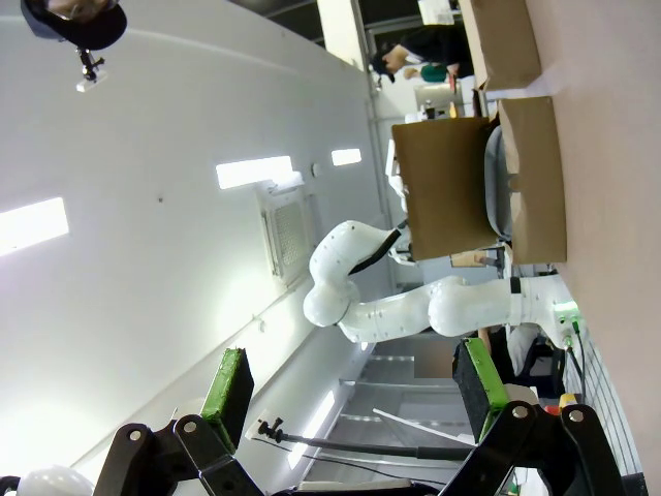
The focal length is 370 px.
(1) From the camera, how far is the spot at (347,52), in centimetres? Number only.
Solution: 576.0
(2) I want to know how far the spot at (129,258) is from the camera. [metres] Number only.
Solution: 1.837
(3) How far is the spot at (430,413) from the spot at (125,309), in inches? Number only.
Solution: 123.9
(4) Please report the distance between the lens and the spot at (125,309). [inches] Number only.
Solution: 70.7
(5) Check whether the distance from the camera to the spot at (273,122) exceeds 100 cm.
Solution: yes
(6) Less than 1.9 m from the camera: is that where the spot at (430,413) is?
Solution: no
